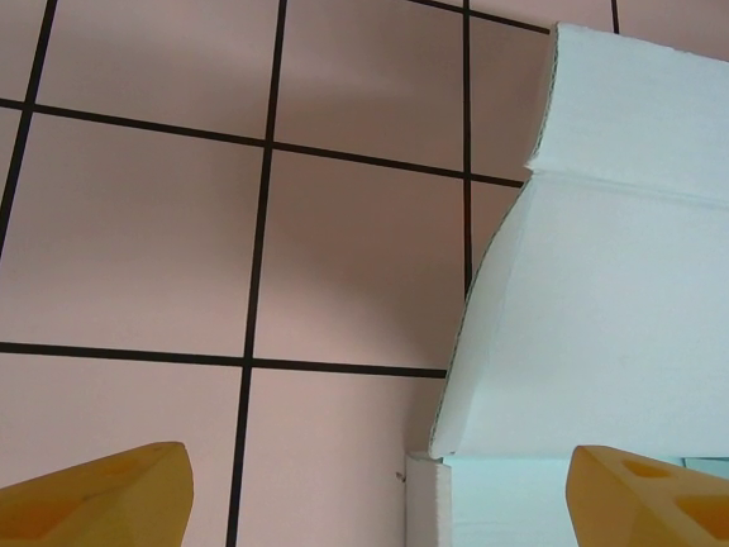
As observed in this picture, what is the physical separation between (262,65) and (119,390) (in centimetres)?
16.1

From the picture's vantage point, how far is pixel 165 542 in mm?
83

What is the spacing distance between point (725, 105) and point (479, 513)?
179mm

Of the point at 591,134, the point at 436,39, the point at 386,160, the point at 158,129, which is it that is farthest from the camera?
the point at 436,39

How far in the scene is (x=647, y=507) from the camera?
0.067m

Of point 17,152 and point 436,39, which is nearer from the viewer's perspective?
point 17,152

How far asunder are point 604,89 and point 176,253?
0.170m

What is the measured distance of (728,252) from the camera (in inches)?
6.46

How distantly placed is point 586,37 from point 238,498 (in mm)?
199

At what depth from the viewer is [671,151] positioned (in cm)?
14.8

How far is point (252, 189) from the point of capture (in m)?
0.227

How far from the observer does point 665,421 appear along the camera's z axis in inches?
7.42

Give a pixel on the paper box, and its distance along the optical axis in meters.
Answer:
(628,296), 0.165 meters

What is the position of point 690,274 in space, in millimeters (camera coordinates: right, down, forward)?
(110, 0, 165)

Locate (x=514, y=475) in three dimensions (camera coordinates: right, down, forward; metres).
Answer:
(0.068, 0.092, 0.223)

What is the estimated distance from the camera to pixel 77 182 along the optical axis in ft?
0.688

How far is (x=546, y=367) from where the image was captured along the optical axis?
17.0 centimetres

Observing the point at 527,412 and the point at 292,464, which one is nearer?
the point at 527,412
